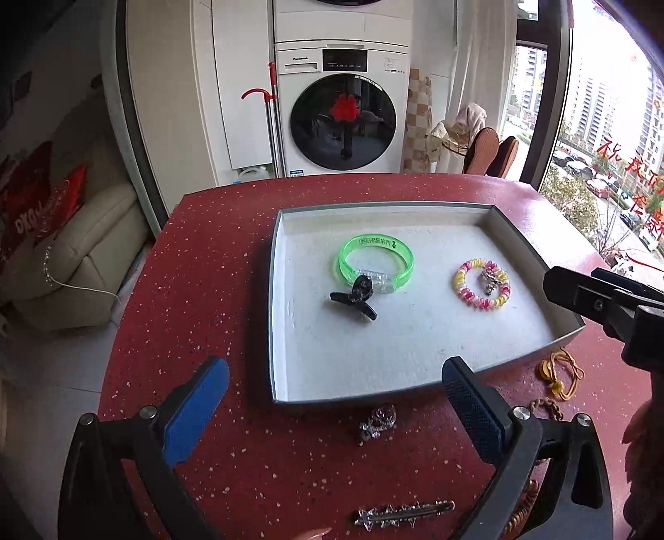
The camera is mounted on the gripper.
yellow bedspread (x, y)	no yellow bedspread in view
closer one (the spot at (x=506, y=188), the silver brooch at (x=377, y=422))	the silver brooch at (x=377, y=422)
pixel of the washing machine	(x=341, y=112)
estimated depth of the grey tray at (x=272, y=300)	7.5 inches
